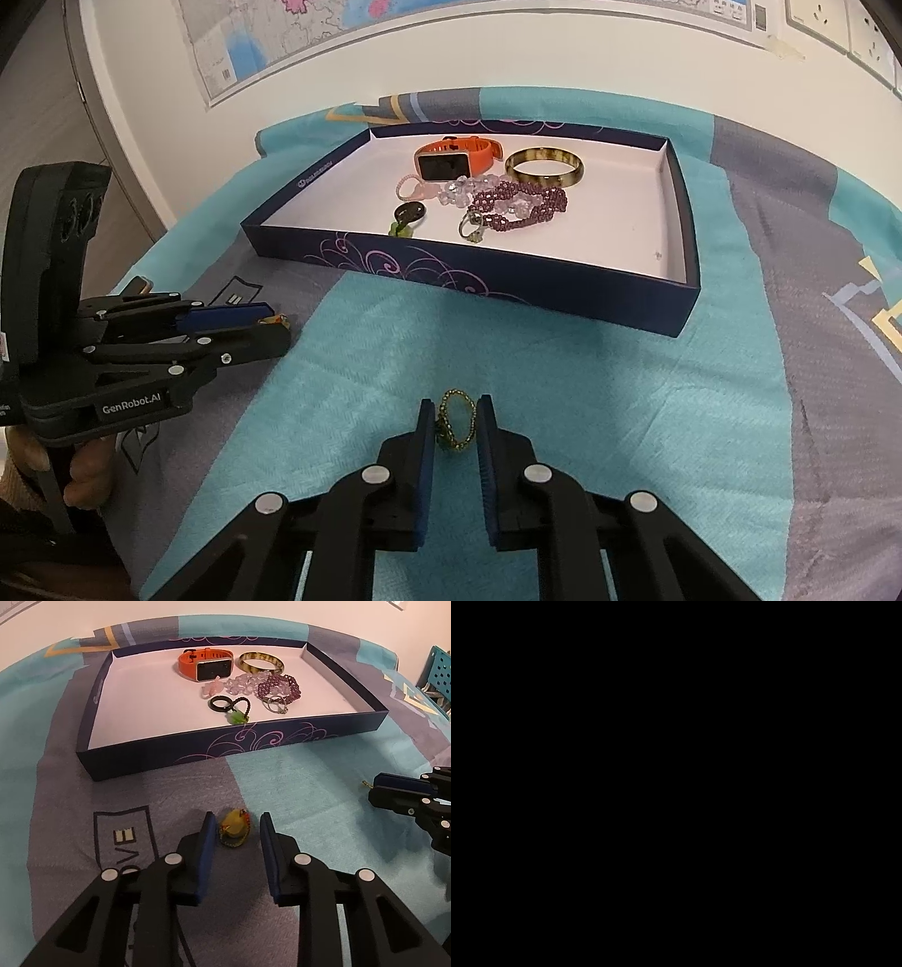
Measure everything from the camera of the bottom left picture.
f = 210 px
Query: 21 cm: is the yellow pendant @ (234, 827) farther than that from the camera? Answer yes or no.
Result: no
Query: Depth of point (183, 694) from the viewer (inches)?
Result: Point (183, 694) sits about 7.8 in away.
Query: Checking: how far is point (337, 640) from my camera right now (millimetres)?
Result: Depth: 343 mm.
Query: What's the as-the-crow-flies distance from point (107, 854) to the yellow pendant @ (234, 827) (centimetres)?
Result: Close to 8.0 cm.
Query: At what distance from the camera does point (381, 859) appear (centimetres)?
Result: The depth is 12.0 cm.
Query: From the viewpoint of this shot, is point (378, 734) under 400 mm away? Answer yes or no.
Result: yes
